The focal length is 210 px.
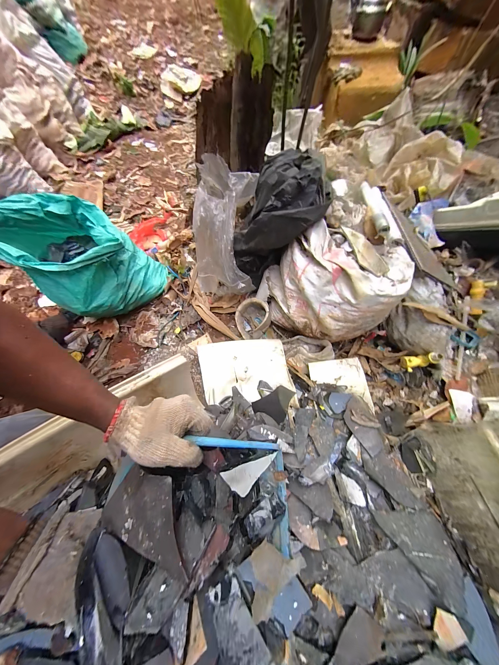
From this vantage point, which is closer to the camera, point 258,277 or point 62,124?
point 258,277

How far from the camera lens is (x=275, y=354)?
644 millimetres

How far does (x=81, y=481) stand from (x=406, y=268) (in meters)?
0.85

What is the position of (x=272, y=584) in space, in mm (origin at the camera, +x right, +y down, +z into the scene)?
(24, 261, 222)

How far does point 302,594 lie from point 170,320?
77.6 centimetres

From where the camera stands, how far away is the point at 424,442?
1.556ft

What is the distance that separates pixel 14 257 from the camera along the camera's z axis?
1.955 ft

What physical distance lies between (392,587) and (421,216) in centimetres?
94.0

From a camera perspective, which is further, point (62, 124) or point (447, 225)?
point (62, 124)

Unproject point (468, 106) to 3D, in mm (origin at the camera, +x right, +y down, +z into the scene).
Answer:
(1557, -1603, 1524)

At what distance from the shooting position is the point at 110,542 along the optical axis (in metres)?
0.26

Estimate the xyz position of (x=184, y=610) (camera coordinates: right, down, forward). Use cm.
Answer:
(-7.1, 30.4, 23.4)

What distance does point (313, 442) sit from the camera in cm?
54.8

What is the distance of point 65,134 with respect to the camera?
1.45m

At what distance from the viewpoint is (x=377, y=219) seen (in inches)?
19.20

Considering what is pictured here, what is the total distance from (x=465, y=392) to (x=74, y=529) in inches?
33.94

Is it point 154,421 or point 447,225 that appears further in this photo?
point 447,225

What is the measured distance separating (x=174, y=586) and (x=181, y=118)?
2729 mm

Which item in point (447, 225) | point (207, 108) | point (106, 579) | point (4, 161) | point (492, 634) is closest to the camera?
point (106, 579)

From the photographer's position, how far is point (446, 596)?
1.211 feet

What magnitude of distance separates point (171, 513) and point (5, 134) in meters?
1.92

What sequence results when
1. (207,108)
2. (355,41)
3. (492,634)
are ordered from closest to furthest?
1. (492,634)
2. (207,108)
3. (355,41)

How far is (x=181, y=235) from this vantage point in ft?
3.35
